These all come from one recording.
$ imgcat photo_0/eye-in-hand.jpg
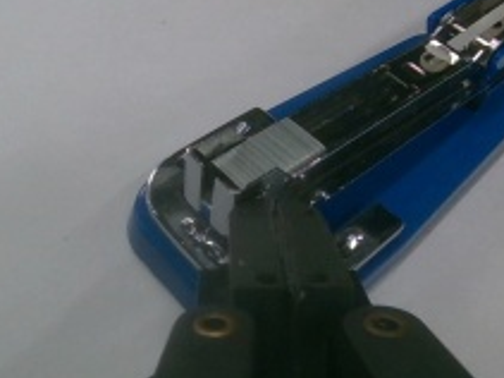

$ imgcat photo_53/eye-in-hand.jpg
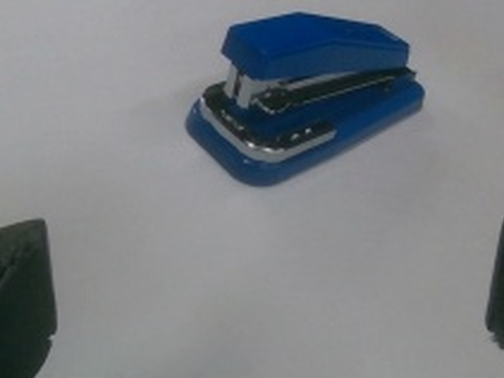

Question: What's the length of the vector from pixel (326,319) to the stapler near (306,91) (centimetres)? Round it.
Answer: I'd say 11 centimeters.

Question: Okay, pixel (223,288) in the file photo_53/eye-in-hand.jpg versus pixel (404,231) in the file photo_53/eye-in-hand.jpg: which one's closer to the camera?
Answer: Pixel (223,288) in the file photo_53/eye-in-hand.jpg, by the look of it.

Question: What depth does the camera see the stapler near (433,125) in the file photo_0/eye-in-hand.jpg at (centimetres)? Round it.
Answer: Estimated at 14 centimeters.

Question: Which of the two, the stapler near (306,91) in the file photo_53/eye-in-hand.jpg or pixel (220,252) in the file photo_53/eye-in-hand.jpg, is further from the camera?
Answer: The stapler near (306,91) in the file photo_53/eye-in-hand.jpg, it's more distant.

